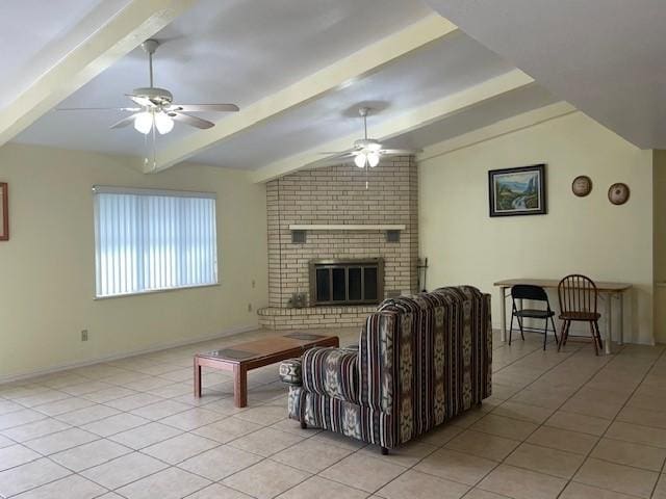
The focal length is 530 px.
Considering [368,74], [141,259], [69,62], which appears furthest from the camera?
[141,259]

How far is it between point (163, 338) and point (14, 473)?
343 centimetres

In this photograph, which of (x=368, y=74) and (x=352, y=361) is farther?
(x=368, y=74)

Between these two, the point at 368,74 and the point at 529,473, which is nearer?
the point at 529,473

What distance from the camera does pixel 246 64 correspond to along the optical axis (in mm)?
4164

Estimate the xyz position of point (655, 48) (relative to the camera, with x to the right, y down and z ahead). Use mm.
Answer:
(1689, -1056, 2803)

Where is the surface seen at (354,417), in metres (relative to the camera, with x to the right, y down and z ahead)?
(0.14, 1.07, 3.39)

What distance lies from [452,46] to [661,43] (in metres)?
1.82

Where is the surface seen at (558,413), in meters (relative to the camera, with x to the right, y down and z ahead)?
(1.67, 1.22, 3.97)

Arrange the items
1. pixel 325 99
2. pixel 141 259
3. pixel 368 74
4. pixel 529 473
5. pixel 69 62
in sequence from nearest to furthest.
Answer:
pixel 529 473
pixel 69 62
pixel 368 74
pixel 325 99
pixel 141 259

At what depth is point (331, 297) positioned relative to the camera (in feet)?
26.2

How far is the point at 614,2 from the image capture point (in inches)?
89.5

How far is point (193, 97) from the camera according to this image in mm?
4641

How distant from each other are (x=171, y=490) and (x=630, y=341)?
5.65m

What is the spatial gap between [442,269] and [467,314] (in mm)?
4144

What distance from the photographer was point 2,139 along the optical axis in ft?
14.8

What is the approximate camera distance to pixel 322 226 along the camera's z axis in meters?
7.82

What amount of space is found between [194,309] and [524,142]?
483cm

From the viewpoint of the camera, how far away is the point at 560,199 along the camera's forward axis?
6785 mm

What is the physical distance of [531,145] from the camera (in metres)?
6.96

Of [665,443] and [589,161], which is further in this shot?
[589,161]

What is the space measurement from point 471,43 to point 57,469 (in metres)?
4.15

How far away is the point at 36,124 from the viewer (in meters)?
4.80
